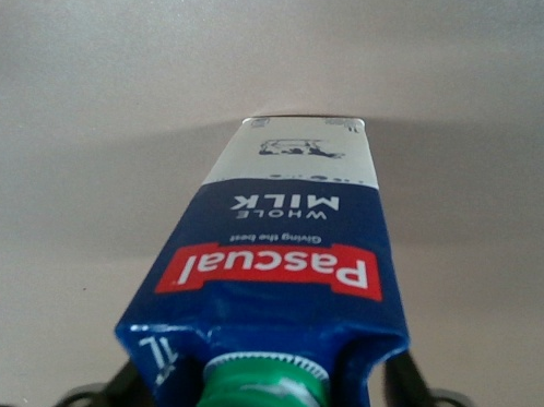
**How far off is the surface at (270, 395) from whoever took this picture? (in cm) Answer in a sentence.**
Along the camera's viewing axis, the surface at (270, 395) is 8.6 centimeters out.

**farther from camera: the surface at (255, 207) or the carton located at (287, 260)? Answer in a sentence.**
Between the surface at (255, 207) and the carton located at (287, 260), the greater distance from the camera belongs to the surface at (255, 207).

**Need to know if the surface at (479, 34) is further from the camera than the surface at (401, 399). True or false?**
true

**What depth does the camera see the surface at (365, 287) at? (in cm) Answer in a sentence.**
The photo places the surface at (365, 287) at a depth of 10.0 centimeters.

